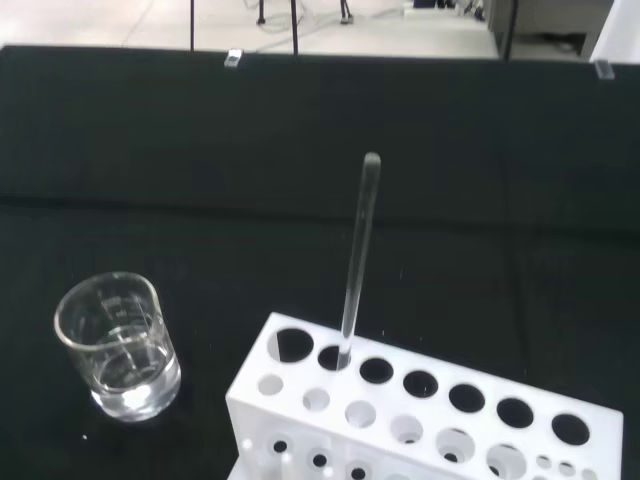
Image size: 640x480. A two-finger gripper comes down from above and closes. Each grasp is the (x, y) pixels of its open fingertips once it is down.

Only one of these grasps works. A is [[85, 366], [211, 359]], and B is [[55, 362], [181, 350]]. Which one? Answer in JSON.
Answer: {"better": "B", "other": "finger_hits_object"}

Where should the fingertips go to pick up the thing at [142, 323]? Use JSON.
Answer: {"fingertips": [[51, 359], [176, 306]]}

